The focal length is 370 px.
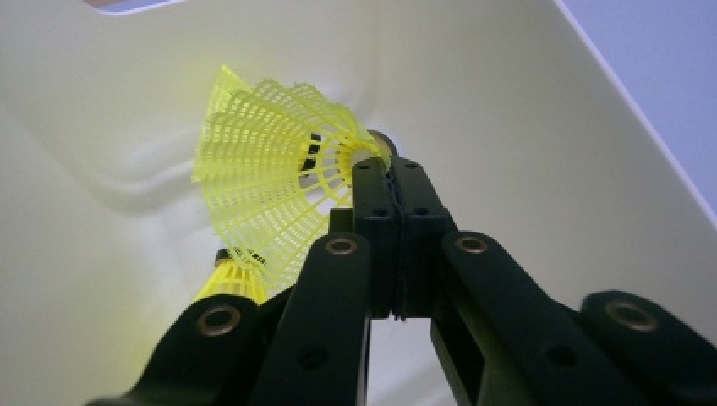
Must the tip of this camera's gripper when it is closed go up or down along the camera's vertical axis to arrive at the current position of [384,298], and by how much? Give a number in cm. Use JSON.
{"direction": "down", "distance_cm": 2.8}

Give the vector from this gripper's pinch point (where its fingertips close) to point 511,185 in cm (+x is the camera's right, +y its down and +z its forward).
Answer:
(6.1, -0.3, 4.9)

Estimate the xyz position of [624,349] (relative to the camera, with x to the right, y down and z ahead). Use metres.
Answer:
(0.040, 0.022, 0.054)

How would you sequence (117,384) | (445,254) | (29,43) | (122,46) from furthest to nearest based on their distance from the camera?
1. (117,384)
2. (122,46)
3. (29,43)
4. (445,254)

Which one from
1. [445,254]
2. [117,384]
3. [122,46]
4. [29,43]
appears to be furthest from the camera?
[117,384]

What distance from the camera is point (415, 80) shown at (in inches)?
7.48

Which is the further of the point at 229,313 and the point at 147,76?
the point at 147,76

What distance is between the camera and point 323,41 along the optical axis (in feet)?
0.687

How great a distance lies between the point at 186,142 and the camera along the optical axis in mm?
224

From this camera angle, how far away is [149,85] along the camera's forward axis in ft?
0.610

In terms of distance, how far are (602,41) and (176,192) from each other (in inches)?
14.33

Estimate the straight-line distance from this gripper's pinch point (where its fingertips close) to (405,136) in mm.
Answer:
123

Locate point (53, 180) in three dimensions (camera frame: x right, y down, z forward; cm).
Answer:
(-13.7, -1.0, 16.3)

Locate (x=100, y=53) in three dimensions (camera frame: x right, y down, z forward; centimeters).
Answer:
(-11.4, -6.6, 16.1)

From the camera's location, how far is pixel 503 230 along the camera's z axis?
174 millimetres

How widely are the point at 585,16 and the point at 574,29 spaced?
22 mm

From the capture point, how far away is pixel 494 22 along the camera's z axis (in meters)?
0.130

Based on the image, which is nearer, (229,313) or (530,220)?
(229,313)

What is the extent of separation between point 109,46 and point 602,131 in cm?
19.6

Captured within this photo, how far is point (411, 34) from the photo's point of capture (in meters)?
0.177

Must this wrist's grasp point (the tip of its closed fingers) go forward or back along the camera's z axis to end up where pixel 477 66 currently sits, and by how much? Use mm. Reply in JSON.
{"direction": "forward", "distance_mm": 39}

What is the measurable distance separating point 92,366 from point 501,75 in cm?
23.8

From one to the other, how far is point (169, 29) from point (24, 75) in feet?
0.193

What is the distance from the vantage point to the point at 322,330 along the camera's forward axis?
57mm

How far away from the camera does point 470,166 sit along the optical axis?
0.177 m

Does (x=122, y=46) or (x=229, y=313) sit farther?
(x=122, y=46)
